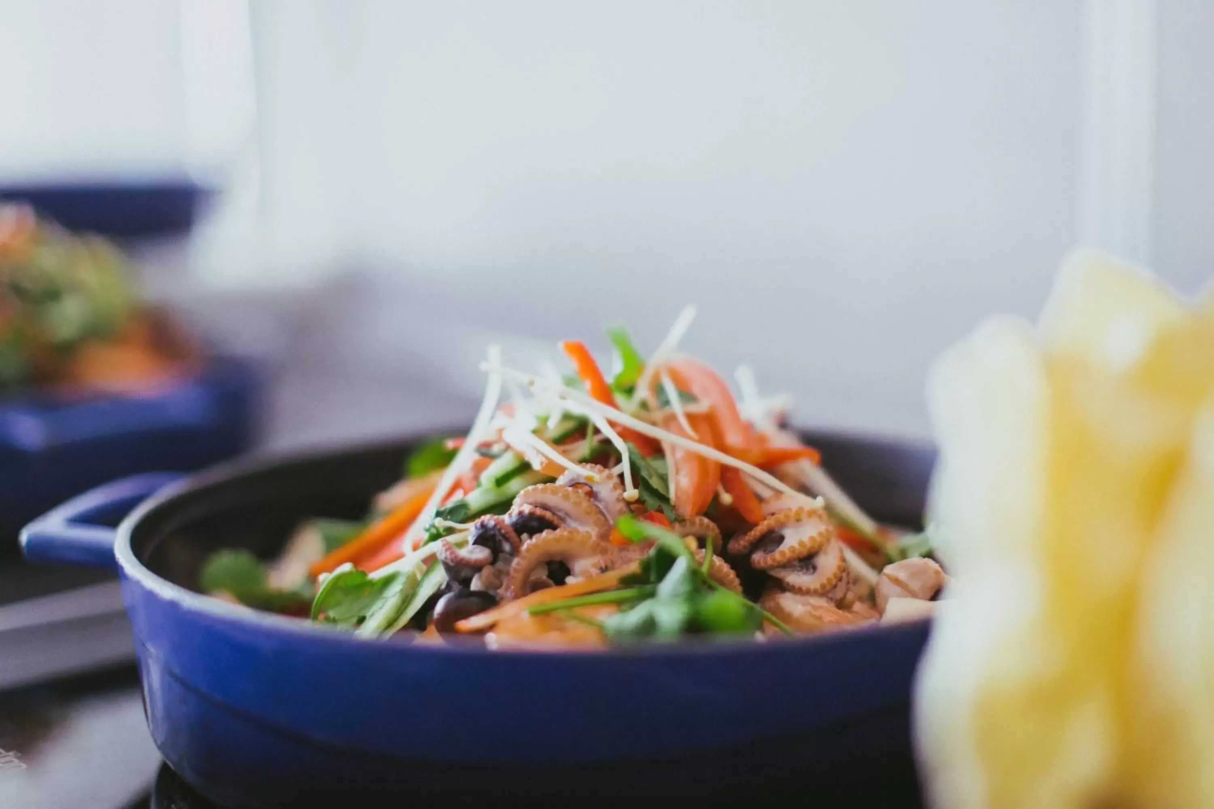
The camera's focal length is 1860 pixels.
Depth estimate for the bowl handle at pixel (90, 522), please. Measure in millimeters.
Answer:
approx. 650 millimeters
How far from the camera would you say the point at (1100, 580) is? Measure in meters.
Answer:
approx. 0.400 meters
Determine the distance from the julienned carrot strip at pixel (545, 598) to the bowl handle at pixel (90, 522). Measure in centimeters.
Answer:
approx. 21.0 centimeters
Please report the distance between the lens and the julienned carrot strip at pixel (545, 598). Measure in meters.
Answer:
approx. 0.518 meters
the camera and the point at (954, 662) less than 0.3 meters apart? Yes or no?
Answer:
no
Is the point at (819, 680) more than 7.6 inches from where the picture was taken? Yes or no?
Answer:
yes
